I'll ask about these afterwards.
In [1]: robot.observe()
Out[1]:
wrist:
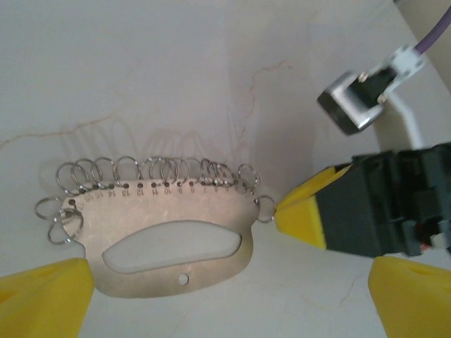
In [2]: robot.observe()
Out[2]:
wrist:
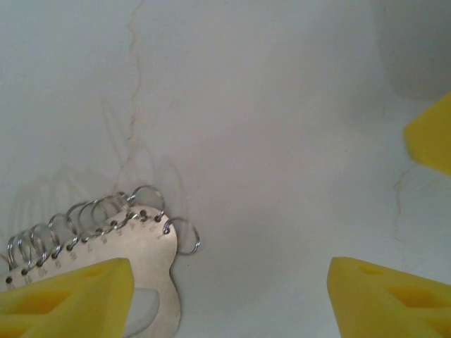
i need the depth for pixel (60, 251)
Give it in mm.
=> Approx. 162 millimeters
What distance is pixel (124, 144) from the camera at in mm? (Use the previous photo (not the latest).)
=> Approx. 214 millimeters
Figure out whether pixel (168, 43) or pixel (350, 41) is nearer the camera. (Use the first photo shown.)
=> Pixel (168, 43)
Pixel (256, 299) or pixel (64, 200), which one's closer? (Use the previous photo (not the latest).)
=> Pixel (64, 200)
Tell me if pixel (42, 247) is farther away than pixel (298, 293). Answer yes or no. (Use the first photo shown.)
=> No
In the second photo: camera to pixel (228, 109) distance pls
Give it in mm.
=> Approx. 176 millimeters
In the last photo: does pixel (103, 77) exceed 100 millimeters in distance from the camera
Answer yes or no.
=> Yes
